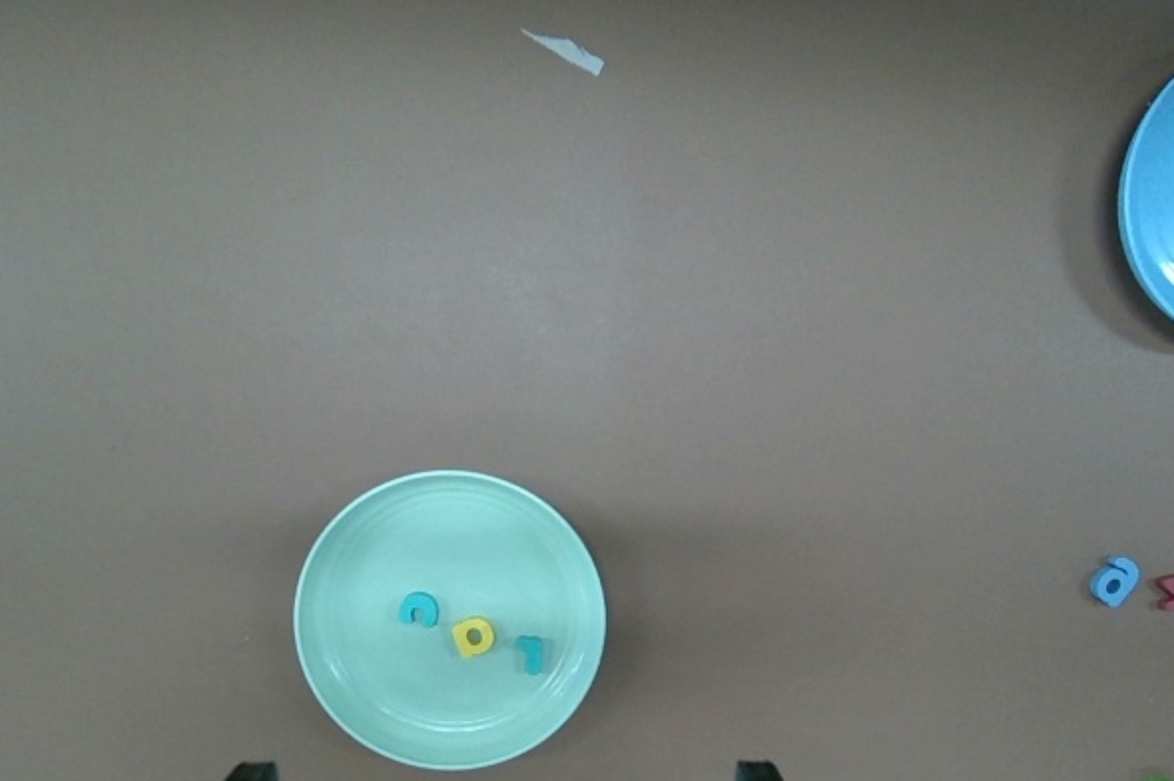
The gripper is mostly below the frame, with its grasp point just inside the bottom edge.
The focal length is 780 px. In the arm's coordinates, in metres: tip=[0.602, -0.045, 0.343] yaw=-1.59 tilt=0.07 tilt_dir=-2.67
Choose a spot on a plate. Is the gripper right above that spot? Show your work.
Plate: pixel (435, 698)
Where the gripper would land: (524, 506)
Error right in the picture: about -0.064 m
Error up in the picture: about -0.130 m
Picture right, in the arm's axes = (cos(yaw), sin(yaw)) = (cos(-1.59), sin(-1.59)) = (-0.019, -1.000)
Picture up, in the arm's axes = (-sin(yaw), cos(yaw)) = (1.000, -0.019)
Move = error right * picture right + error up * picture up = -0.064 * (-0.019, -1.000) + (-0.130) * (1.000, -0.019) = (-0.129, 0.066) m
Goal = tip + move = (0.602, -0.045) + (-0.129, 0.066) = (0.473, 0.021) m
Distance to move = sqrt((-0.129)^2 + 0.066^2) = 0.145 m
Lined up (within 0.02 m)? 0.145 >= 0.02, so no
